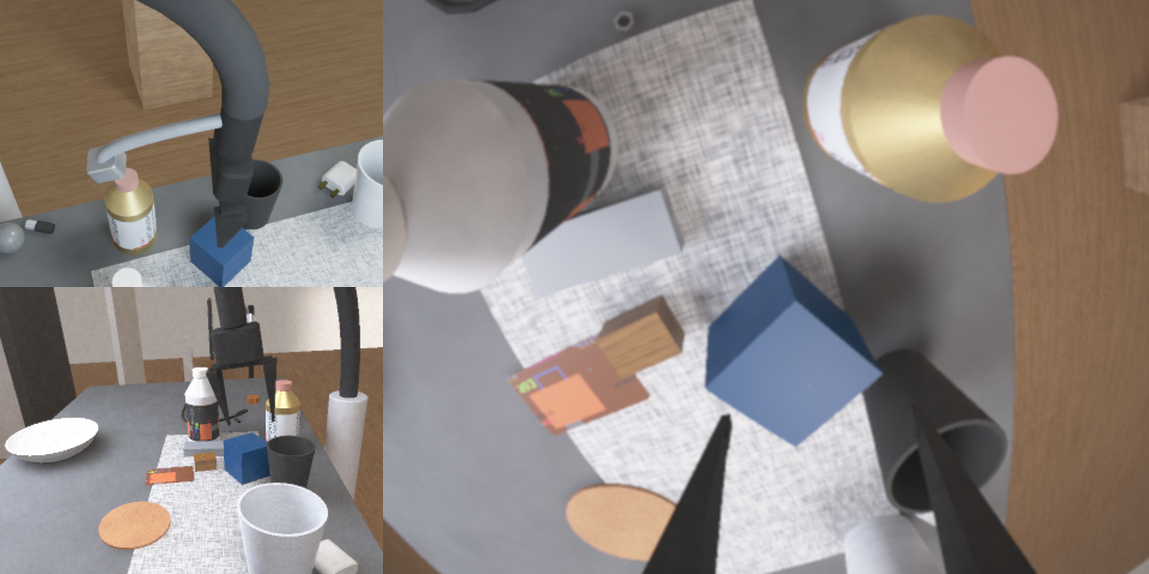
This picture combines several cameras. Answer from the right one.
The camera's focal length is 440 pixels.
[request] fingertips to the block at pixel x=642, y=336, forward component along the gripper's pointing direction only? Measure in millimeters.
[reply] 59 millimeters
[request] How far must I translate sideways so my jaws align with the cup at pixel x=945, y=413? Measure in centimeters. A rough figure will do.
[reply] Right 6 centimeters
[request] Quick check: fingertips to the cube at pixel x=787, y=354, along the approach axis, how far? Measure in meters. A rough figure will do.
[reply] 0.03 meters
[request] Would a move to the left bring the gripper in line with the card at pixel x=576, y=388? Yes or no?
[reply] Yes
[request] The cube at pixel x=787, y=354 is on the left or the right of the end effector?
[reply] Left
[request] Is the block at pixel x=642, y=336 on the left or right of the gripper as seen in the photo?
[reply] Left
